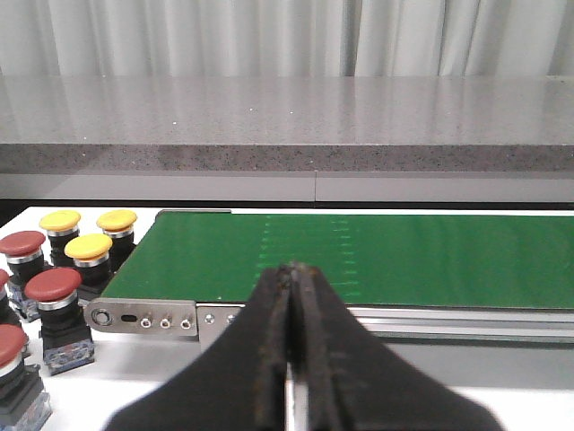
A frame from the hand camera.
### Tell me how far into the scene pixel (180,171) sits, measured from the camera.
The depth is 24.1 inches.

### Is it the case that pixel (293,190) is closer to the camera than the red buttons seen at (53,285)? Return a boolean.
false

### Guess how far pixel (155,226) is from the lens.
17.0 inches or so.

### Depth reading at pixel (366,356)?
Depth: 2.9 inches.

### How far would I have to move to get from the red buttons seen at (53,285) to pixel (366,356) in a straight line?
They're about 12.5 inches apart.

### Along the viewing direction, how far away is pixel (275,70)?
About 41.1 inches from the camera.

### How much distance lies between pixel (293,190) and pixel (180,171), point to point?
6.3 inches or so.

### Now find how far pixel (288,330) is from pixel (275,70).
I get 39.2 inches.

